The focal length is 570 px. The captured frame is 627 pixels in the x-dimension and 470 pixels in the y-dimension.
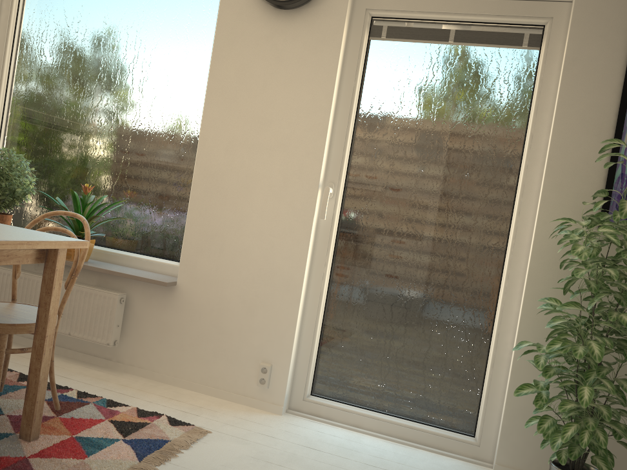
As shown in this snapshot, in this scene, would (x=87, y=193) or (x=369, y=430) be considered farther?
(x=87, y=193)

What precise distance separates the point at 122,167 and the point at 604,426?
2.66m

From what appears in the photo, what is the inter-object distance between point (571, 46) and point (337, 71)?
1.02 meters

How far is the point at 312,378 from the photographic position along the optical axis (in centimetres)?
284

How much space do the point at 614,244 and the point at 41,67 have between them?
3214 mm

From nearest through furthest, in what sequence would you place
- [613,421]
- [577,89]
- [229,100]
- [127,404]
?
[613,421], [577,89], [127,404], [229,100]

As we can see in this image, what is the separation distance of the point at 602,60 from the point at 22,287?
3.04 m

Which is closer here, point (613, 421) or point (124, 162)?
point (613, 421)

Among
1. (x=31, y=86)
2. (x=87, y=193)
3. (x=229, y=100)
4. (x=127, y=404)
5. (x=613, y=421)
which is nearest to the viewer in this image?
(x=613, y=421)

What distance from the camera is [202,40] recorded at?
3112 mm

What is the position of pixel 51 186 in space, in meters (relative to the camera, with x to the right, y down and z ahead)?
(-1.56, -0.29, 3.39)

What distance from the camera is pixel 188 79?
10.3ft

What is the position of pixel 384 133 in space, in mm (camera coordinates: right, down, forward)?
(344, -488, 2758)

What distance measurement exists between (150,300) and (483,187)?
1759 millimetres

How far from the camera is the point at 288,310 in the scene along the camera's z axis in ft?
9.06

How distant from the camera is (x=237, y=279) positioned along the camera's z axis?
2.84 m

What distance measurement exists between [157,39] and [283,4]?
87cm

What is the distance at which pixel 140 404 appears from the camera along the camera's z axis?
2.61m

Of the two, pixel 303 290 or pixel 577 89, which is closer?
pixel 577 89

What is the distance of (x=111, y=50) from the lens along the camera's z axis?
3.28m

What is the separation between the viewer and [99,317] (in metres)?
2.95

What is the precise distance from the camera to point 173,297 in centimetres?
295

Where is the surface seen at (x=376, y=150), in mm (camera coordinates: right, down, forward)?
(304, -409, 2767)
